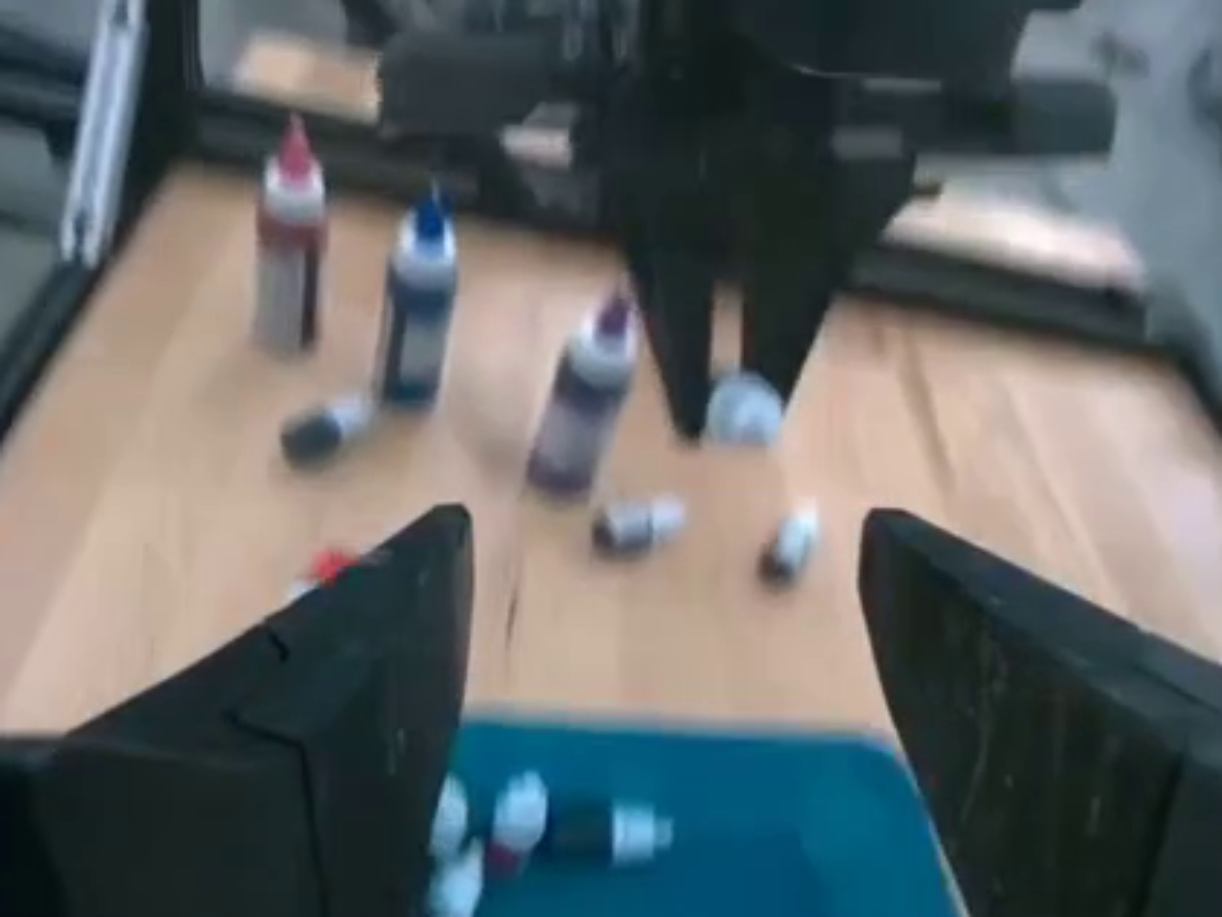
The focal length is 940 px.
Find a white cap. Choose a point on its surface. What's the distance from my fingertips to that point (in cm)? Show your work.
Where the fingertips would meet: at (659, 576), depth ≈ 10.9 cm
White cap: at (521, 816), depth ≈ 31.3 cm
Ahead = object depth - fingertip depth = 31.3 - 10.9 = 20.4 cm
Right of the fingertips ≈ -2.6 cm
Down from the fingertips ≈ 11.5 cm
Distance = sqrt(ahead^2 + right^2 + down^2) = sqrt(20.4^2 + (-2.6)^2 + 11.5^2) = 23.6 cm
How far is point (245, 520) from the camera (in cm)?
41.5
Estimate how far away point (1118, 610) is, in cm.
50.5
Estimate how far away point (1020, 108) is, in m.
0.23
